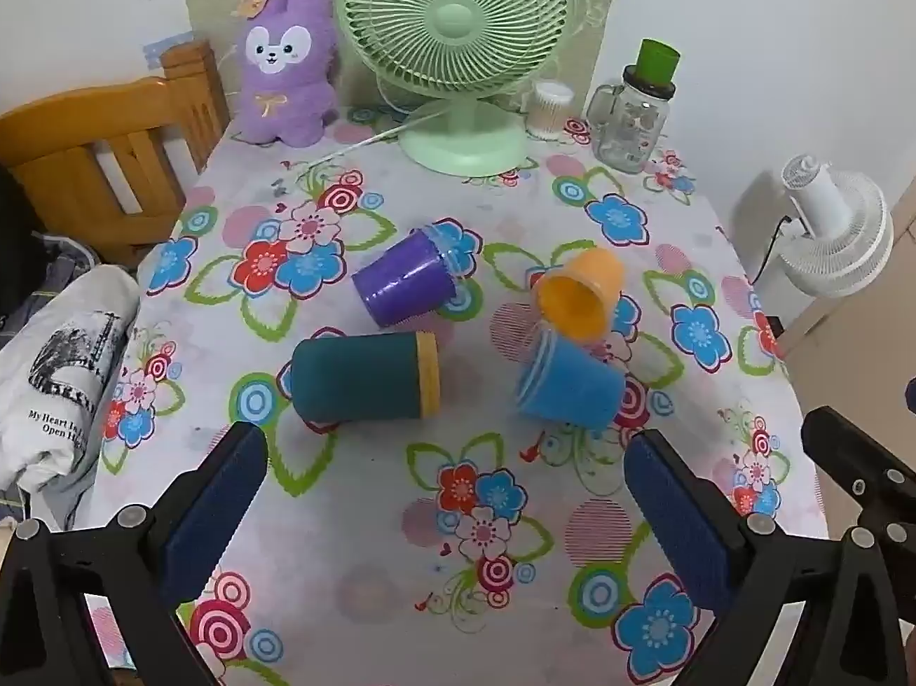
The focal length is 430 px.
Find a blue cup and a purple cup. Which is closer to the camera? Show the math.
Blue cup: at (565, 383), depth ≈ 29.5 cm
Purple cup: at (409, 279), depth ≈ 34.7 cm
Comparison: 29.5 < 34.7
Closer: blue cup
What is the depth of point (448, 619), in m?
0.246
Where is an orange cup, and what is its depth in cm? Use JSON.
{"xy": [565, 302], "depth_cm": 38.1}
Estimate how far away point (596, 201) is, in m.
0.506
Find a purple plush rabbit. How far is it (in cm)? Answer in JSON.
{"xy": [289, 43], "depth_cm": 43.8}
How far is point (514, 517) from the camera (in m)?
0.294
